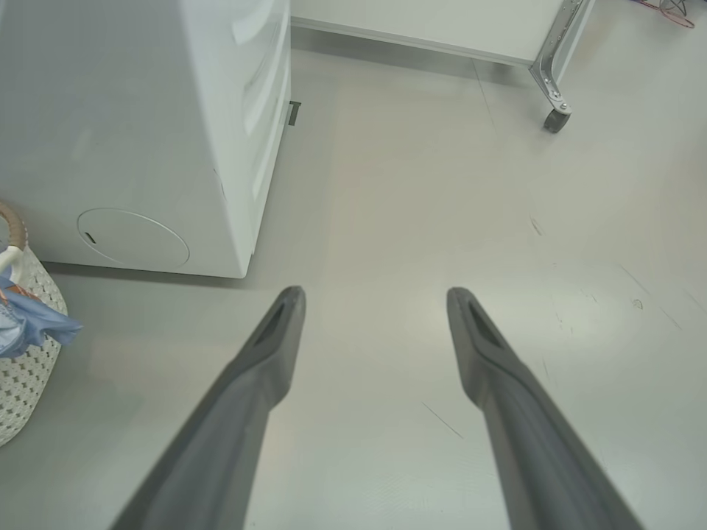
**Which is nearer to us in this shot, the spot at pixel (688, 457) or the spot at pixel (155, 138)? Answer in a sentence.**
The spot at pixel (155, 138) sits closer.

**Please tell me whether the spot at pixel (253, 246) or the spot at pixel (373, 405) is farther from the camera. Answer in a sentence.**
The farther one is the spot at pixel (253, 246).

**How far is the spot at pixel (353, 399) from where the picture was taken? Tell me briefly.**
0.412 m, roughly.

**Which is the far one, the spot at pixel (182, 109) or the spot at pixel (542, 114)? Tell me briefly.**
The spot at pixel (542, 114), by depth.

**Work out how far the spot at pixel (542, 114) is from the spot at pixel (155, 138). Tell me briefly.**
0.892 m or so.

